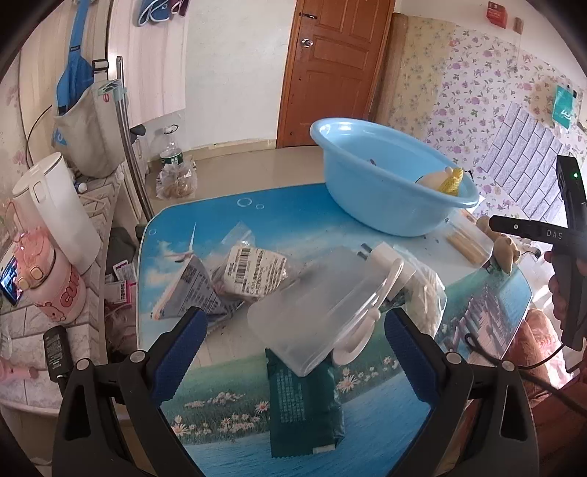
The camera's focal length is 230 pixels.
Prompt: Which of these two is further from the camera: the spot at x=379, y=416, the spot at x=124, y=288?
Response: spot at x=124, y=288

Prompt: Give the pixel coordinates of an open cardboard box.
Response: No open cardboard box visible.

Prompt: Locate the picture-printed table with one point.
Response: x=228, y=371

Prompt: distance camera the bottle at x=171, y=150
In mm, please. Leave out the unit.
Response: 1201

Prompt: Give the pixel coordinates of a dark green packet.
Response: x=305, y=407

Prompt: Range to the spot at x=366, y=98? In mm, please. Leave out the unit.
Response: 1643

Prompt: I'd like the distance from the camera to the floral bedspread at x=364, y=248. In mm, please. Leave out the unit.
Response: Not found.

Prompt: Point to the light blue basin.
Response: x=389, y=184

